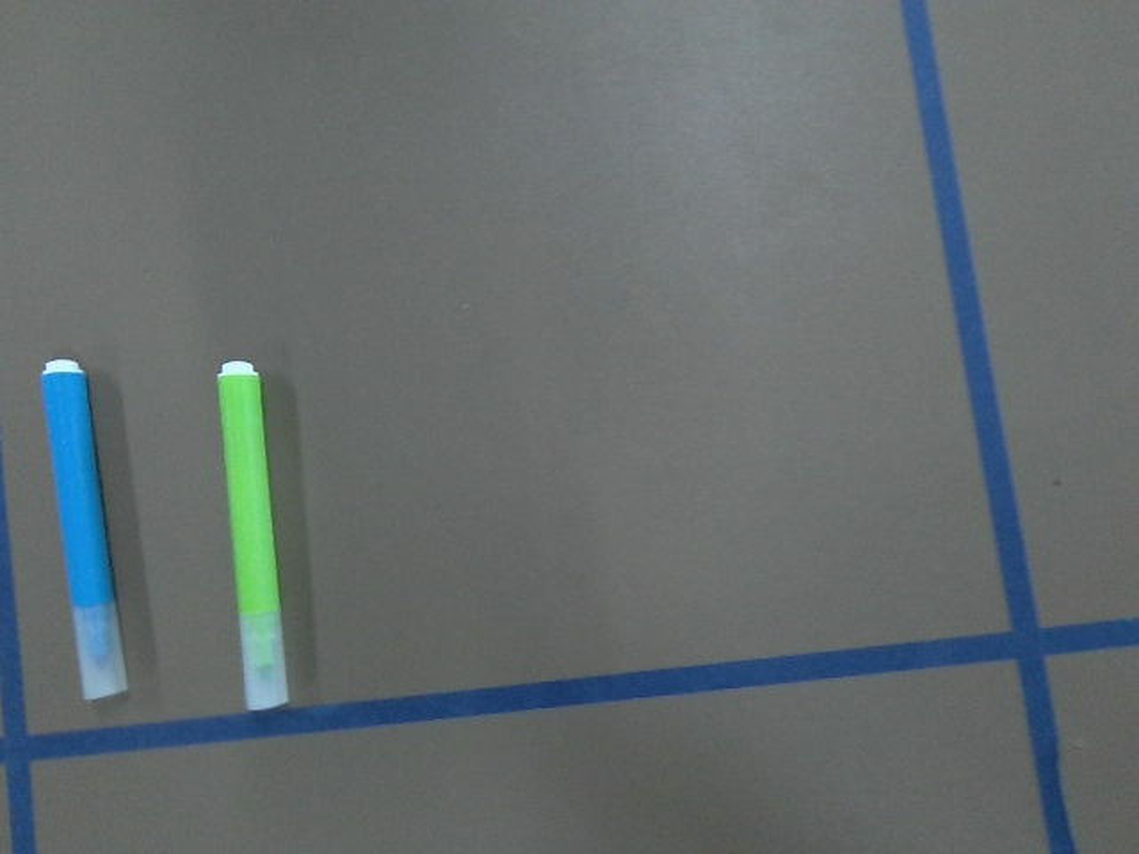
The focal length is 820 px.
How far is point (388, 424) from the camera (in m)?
0.329
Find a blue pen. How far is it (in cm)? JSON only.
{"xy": [64, 381], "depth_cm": 32.6}
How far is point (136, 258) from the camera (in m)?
0.341
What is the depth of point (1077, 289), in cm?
31.4
